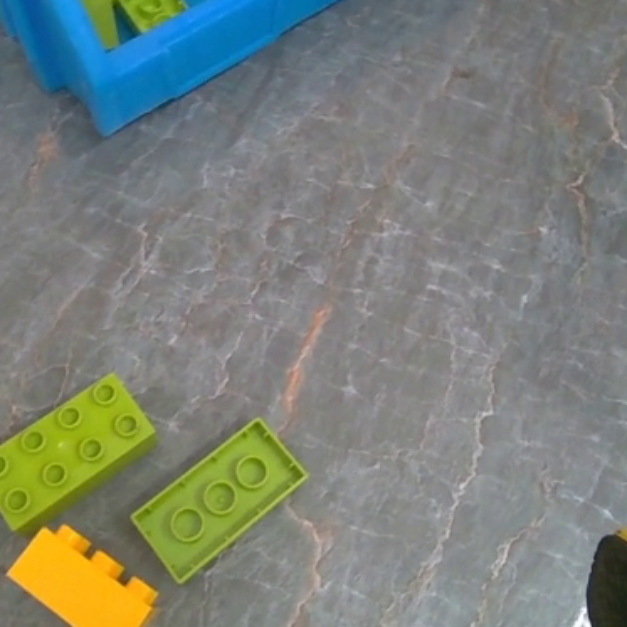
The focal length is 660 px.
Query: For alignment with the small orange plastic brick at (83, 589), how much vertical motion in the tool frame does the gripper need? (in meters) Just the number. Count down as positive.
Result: 0.109
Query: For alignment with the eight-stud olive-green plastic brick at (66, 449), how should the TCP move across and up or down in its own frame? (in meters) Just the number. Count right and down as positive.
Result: (-0.080, 0.087)
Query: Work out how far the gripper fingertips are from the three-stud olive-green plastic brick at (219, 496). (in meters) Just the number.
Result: 0.173
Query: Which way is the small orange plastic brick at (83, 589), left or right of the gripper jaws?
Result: left
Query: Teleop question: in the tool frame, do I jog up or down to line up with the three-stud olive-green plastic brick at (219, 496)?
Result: down
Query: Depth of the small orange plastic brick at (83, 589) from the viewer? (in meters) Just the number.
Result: 0.223
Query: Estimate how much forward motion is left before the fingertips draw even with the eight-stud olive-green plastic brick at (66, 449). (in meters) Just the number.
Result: 0.136
